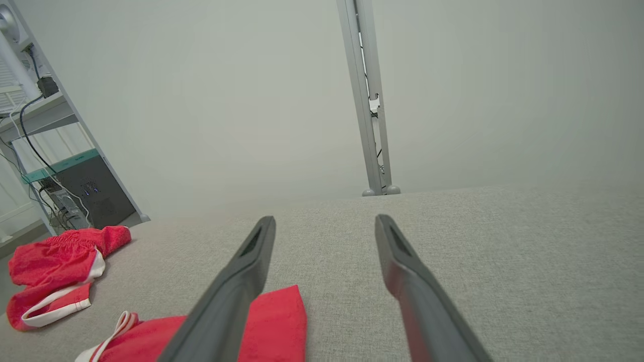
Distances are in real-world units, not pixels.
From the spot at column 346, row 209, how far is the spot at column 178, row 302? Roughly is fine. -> 27 centimetres
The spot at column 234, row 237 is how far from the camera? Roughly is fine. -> 41 centimetres
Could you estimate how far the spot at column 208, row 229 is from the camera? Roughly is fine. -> 47 centimetres
